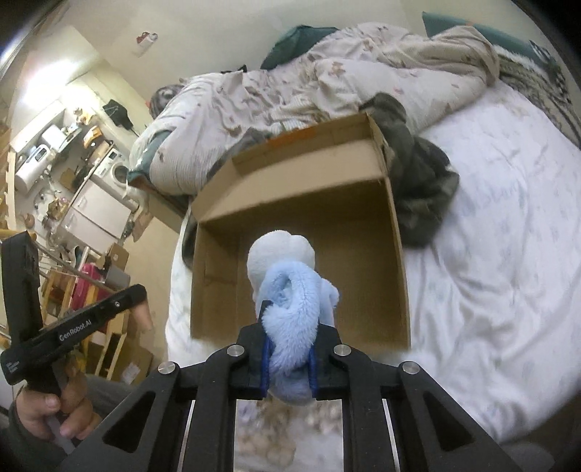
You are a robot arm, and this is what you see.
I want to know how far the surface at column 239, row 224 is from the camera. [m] 0.336 meters
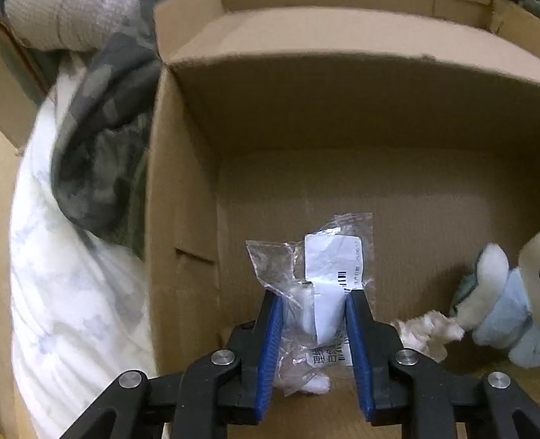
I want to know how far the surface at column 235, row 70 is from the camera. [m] 0.131 meters
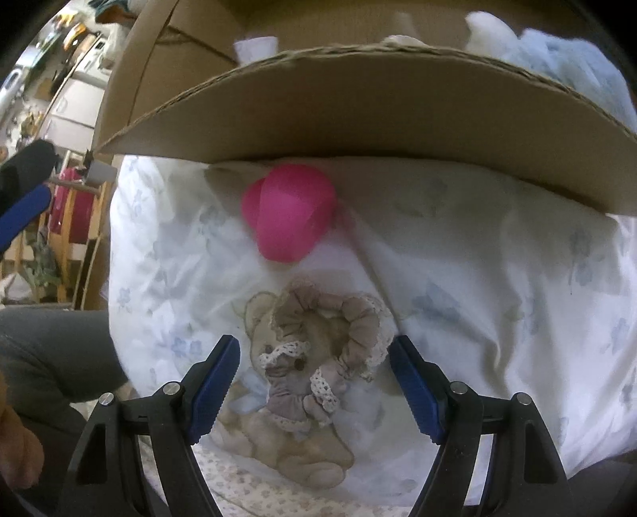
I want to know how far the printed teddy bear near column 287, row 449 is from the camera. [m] 0.122 meters
